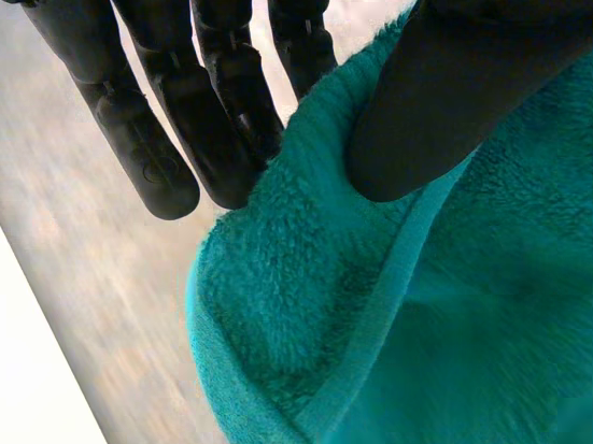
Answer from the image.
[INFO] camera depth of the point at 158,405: 1.53 m
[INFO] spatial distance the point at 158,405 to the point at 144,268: 0.51 m
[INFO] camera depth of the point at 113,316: 1.56 m
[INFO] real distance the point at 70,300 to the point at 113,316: 0.19 m
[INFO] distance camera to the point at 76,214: 1.56 m
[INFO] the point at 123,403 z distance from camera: 1.57 m
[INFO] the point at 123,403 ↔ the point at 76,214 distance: 0.73 m
